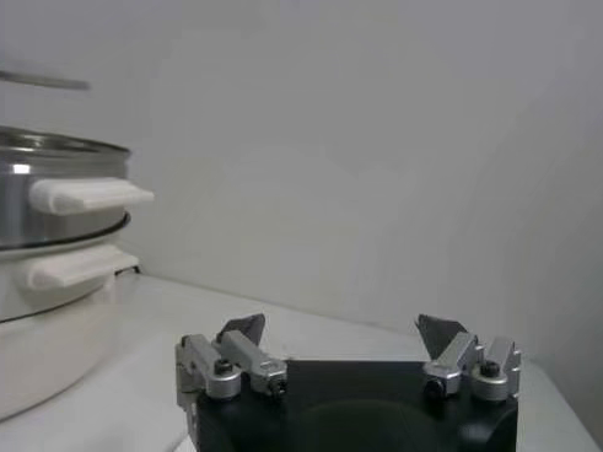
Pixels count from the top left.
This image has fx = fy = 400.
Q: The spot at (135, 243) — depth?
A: Roughly 69.9 cm from the viewpoint.
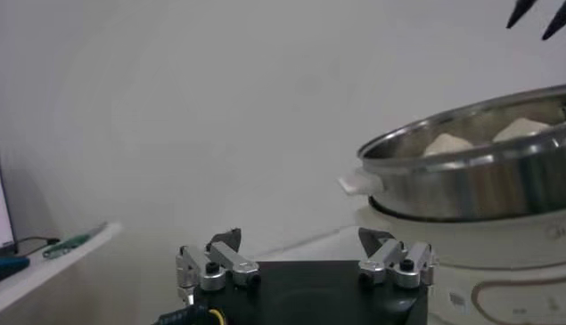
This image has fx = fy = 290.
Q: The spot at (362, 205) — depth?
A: Roughly 71.1 cm from the viewpoint.
